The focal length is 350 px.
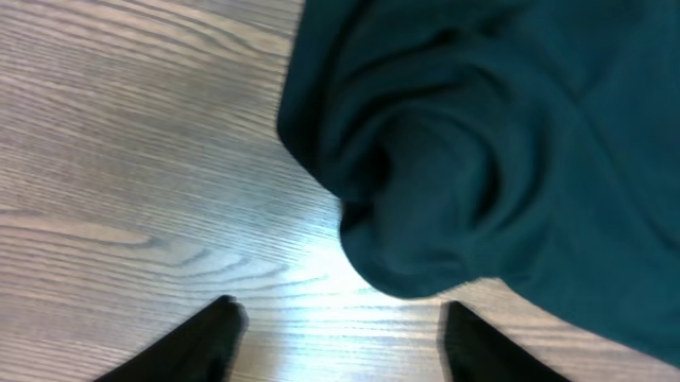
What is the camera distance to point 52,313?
0.280 m

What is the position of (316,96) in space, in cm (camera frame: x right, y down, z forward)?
(-1.6, -6.2, 22.3)

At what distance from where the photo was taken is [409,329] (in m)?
0.302

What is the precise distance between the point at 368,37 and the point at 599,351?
35.2 cm

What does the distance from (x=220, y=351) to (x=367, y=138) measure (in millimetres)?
172

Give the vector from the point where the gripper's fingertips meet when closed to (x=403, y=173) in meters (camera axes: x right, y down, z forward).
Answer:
(0.042, -0.046, 0.137)

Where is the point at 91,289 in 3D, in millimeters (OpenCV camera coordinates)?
(-199, 78, 273)

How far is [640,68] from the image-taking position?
22.3 cm

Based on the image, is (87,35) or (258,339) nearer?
(87,35)

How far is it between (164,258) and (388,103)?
20.4 centimetres

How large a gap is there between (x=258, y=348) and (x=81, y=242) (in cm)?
16.5

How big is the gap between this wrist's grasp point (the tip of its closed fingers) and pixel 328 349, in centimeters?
23.7

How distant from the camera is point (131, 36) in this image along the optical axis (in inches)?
8.11

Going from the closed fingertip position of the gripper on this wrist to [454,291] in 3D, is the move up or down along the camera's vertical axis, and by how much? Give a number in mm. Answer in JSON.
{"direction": "down", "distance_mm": 49}

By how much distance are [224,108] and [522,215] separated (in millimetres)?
224

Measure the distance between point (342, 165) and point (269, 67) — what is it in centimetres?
7.8

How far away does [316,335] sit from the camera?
30.0 cm

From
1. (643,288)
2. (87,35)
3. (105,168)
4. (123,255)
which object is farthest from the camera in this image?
(643,288)

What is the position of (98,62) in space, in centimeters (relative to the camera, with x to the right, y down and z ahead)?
(-15.0, -8.0, 21.1)

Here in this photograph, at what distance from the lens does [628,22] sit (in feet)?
0.699

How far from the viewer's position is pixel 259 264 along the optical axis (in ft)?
0.887

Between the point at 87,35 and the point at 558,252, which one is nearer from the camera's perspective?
the point at 87,35

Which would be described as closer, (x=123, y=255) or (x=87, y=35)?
(x=87, y=35)

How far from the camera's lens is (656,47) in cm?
21.8

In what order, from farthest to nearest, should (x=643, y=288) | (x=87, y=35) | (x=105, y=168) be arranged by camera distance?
1. (x=643, y=288)
2. (x=105, y=168)
3. (x=87, y=35)

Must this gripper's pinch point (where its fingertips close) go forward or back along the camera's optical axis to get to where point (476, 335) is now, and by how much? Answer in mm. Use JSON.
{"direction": "back", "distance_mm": 22}

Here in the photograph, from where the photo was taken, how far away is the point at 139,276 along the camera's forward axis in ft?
0.886
